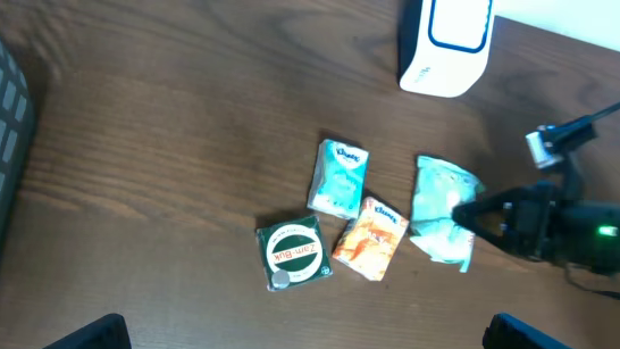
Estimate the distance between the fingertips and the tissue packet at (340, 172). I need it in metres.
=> 0.294 m
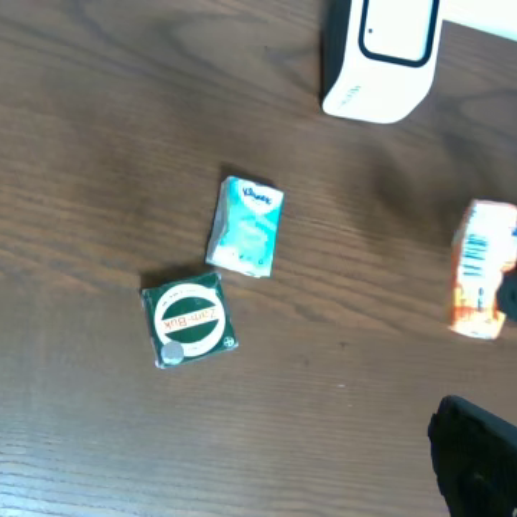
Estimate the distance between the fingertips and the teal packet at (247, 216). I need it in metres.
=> 0.297 m
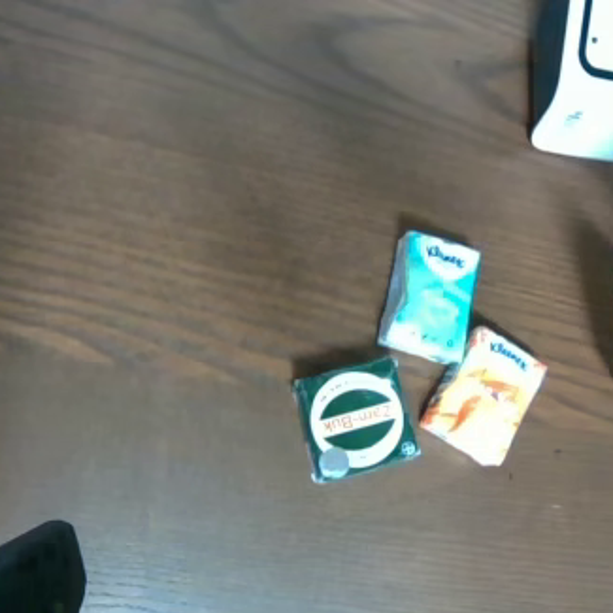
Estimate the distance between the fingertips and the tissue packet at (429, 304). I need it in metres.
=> 0.288 m
